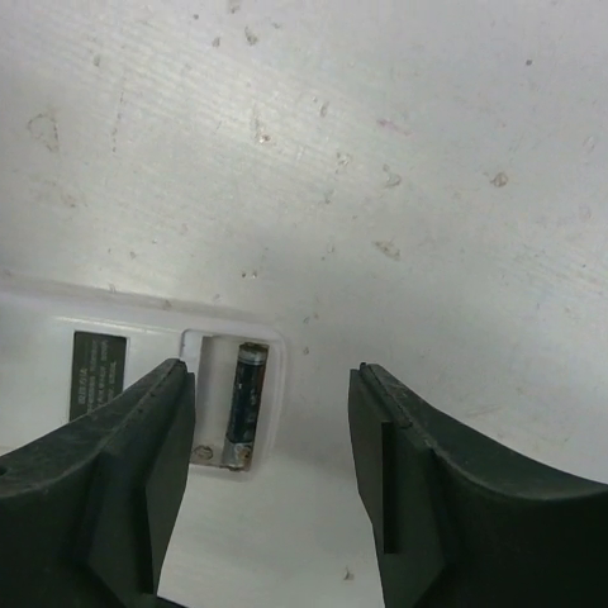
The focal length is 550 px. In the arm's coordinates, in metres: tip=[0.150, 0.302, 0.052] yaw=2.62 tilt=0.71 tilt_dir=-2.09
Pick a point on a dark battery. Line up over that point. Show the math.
Dark battery: at (250, 376)
Spot straight below the gripper: (271, 342)
Offset right in the image: about -0.007 m
Offset up in the image: about -0.011 m
Image right, in the arm's axes = (cos(yaw), sin(yaw)) = (cos(2.62), sin(2.62)) = (-0.867, 0.498)
Image up, in the arm's axes = (-sin(yaw), cos(yaw)) = (-0.498, -0.867)
Move = offset right * image right + offset up * image up = -0.007 * (-0.867, 0.498) + (-0.011) * (-0.498, -0.867) = (0.012, 0.006) m
Target = tip + move = (0.150, 0.302) + (0.012, 0.006) = (0.162, 0.308) m
Distance to move = sqrt(0.012^2 + 0.006^2) = 0.013 m
Lined up before moving (within 0.02 m)? 0.013 < 0.02, so yes
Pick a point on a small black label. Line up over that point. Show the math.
Small black label: at (96, 385)
Spot straight below the gripper: (271, 342)
Offset right in the image: about -0.057 m
Offset up in the image: about -0.014 m
Image right, in the arm's axes = (cos(yaw), sin(yaw)) = (cos(2.62), sin(2.62)) = (-0.867, 0.498)
Image up, in the arm's axes = (-sin(yaw), cos(yaw)) = (-0.498, -0.867)
Move = offset right * image right + offset up * image up = -0.057 * (-0.867, 0.498) + (-0.014) * (-0.498, -0.867) = (0.056, -0.016) m
Target = tip + move = (0.150, 0.302) + (0.056, -0.016) = (0.206, 0.286) m
Distance to move = sqrt(0.056^2 + (-0.016)^2) = 0.058 m
Lined up before moving (within 0.02 m)? 0.058 >= 0.02, so no
